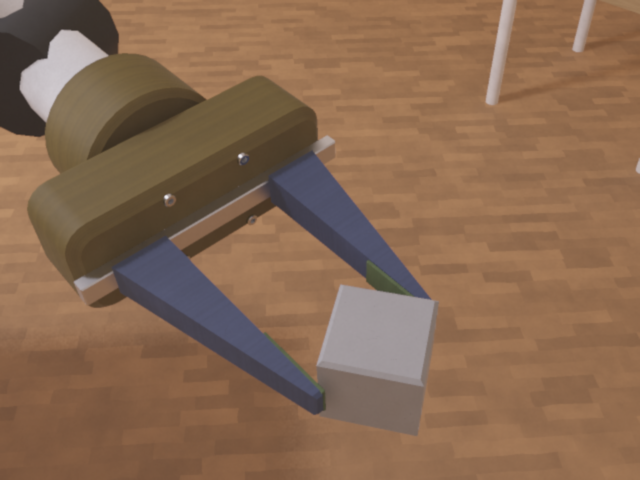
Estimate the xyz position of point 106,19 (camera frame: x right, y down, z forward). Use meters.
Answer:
(-0.109, -0.113, 0.383)

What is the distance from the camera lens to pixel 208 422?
1073 mm

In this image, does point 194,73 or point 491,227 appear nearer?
point 491,227

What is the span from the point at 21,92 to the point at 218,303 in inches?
6.74

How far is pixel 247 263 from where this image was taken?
1.33 m

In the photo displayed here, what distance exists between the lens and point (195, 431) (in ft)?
3.48

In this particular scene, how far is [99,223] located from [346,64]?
168.0 cm

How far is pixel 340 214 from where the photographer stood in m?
0.28

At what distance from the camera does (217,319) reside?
0.826ft

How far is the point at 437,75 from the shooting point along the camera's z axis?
1842 millimetres

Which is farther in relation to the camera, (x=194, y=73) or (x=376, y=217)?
(x=194, y=73)

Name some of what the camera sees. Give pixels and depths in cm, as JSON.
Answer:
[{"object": "cube", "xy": [377, 359], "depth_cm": 22.7}]

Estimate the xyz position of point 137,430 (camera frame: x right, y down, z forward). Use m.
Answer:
(-0.259, 0.270, 1.062)

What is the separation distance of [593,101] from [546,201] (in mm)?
429

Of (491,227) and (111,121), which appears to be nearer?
(111,121)

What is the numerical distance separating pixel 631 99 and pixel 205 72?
1.02 meters

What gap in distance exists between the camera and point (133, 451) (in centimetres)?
103.6

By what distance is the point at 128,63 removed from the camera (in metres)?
0.31
